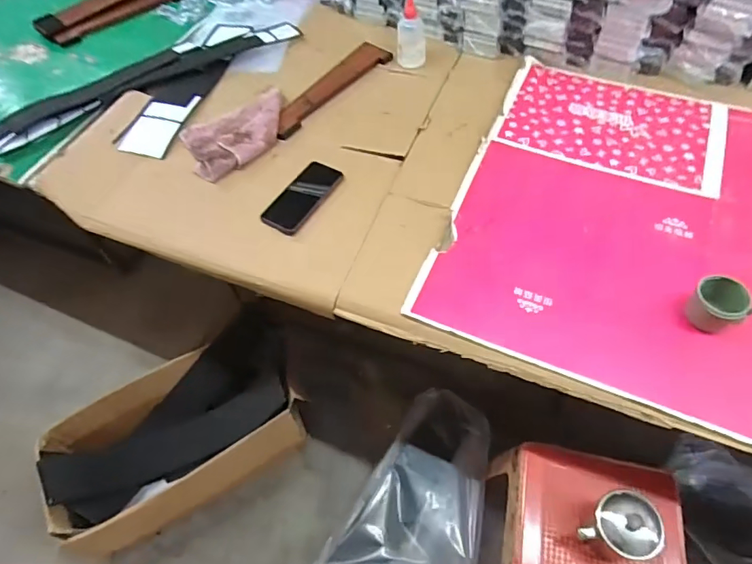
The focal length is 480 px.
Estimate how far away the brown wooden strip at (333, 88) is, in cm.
105.2
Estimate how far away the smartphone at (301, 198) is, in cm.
88.6
